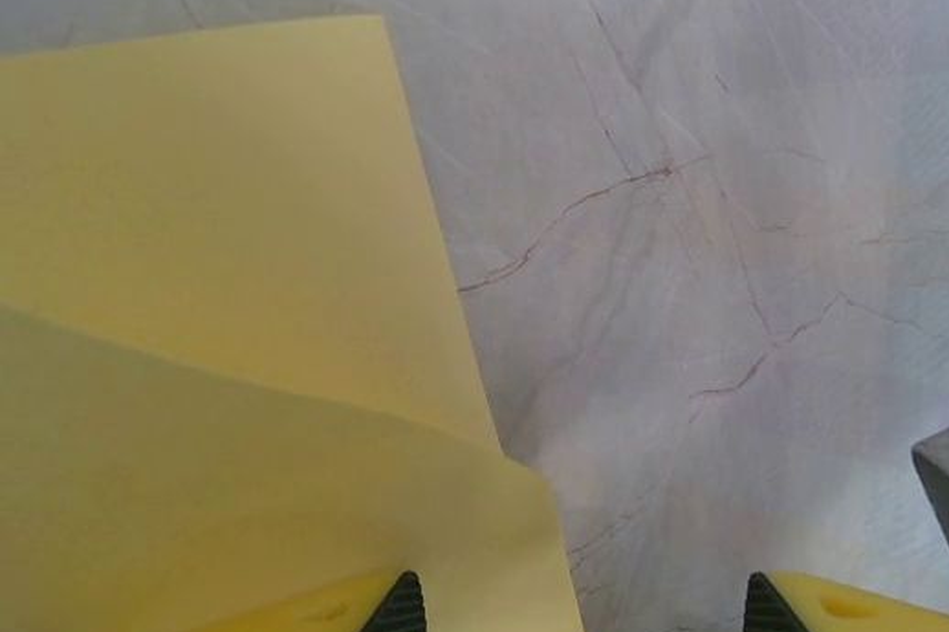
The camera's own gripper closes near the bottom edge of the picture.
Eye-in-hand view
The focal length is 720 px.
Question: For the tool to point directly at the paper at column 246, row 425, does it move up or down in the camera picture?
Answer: up

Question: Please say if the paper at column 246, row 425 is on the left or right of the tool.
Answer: left

